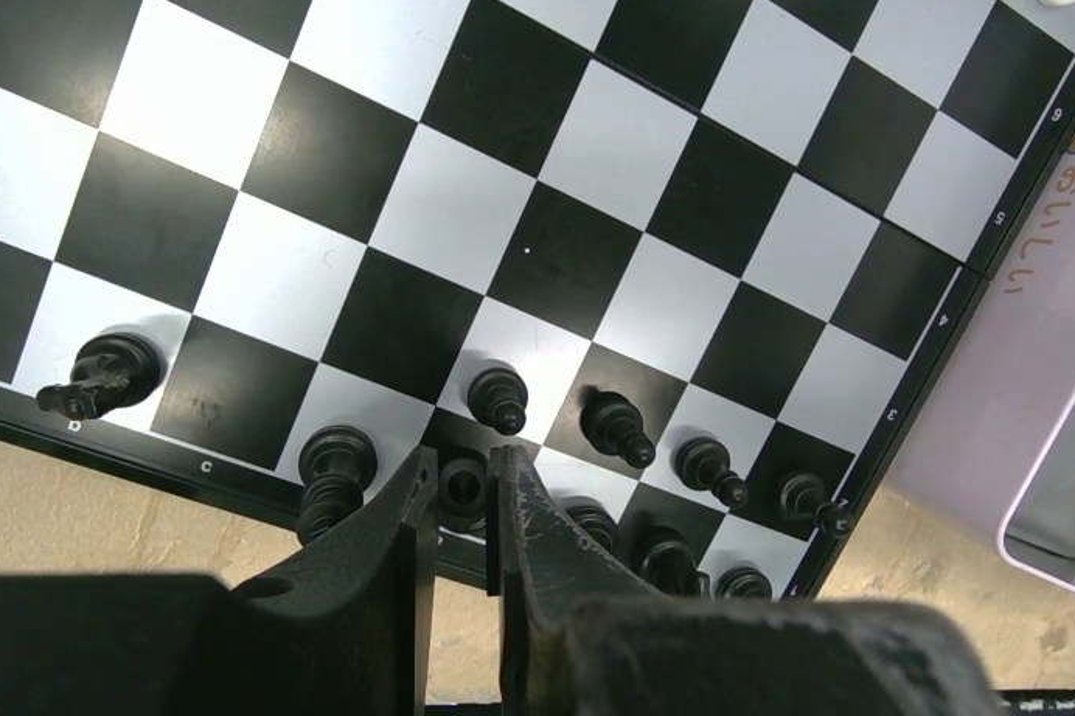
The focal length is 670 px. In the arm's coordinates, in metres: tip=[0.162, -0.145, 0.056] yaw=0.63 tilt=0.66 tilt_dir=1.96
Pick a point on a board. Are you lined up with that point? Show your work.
Board: at (653, 184)
Going straight down, the gripper lands at: (459, 423)
Error right in the image ≈ 0.050 m
Error up in the image ≈ 0.063 m
Image right, in the arm's axes = (cos(yaw), sin(yaw)) = (cos(0.63), sin(0.63)) = (0.808, 0.589)
Image up, in the arm's axes = (-sin(yaw), cos(yaw)) = (-0.589, 0.808)
Move = error right × image right + error up × image up = 0.050 × (0.808, 0.589) + 0.063 × (-0.589, 0.808) = (0.003, 0.080) m
Goal = tip + move = (0.162, -0.145) + (0.003, 0.080) = (0.165, -0.065) m
Length of the move = √(0.003² + 0.080²) = 0.080 m
Lined up (within 0.02 m)? 0.080 ≥ 0.02, so no
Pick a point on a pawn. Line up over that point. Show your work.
Pawn: at (612, 417)
Going straight down, the gripper lands at: (459, 423)
Error right in the image ≈ 0.040 m
Error up in the image ≈ 0.002 m
Image right, in the arm's axes = (cos(yaw), sin(yaw)) = (cos(0.63), sin(0.63)) = (0.808, 0.589)
Image up, in the arm's axes = (-sin(yaw), cos(yaw)) = (-0.589, 0.808)
Move = error right × image right + error up × image up = 0.040 × (0.808, 0.589) + 0.002 × (-0.589, 0.808) = (0.031, 0.025) m
Goal = tip + move = (0.162, -0.145) + (0.031, 0.025) = (0.193, -0.120) m
Length of the move = √(0.031² + 0.025²) = 0.040 m
Already lined up (within 0.02 m)? 0.040 ≥ 0.02, so no
